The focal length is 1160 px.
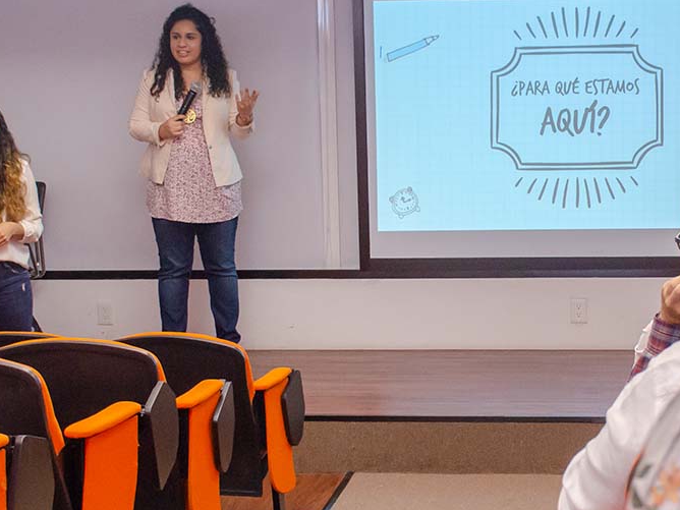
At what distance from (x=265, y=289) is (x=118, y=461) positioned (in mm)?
3597

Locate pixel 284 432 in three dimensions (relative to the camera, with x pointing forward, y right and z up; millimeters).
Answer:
(3893, -186, -589)

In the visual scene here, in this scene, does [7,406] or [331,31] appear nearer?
[7,406]

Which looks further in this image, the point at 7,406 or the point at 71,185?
the point at 71,185

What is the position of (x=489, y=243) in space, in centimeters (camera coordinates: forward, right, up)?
(625, 79, 6)

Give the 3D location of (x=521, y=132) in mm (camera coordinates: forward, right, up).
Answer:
(6159, 957, 645)

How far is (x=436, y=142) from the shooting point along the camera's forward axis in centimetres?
618

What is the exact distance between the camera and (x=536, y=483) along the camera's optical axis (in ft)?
15.2

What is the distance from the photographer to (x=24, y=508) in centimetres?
240

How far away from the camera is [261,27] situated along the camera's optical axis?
20.4 feet

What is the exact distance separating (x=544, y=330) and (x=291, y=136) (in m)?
1.69

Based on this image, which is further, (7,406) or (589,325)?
(589,325)

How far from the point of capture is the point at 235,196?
582cm

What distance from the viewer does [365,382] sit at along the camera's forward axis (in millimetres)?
5526

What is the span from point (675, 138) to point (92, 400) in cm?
403

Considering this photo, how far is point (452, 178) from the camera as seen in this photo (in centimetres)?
622

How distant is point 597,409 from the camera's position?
491 cm

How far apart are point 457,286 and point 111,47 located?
229 centimetres

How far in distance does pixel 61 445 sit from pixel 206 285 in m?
3.68

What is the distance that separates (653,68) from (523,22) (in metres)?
0.70

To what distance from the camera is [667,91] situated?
239 inches
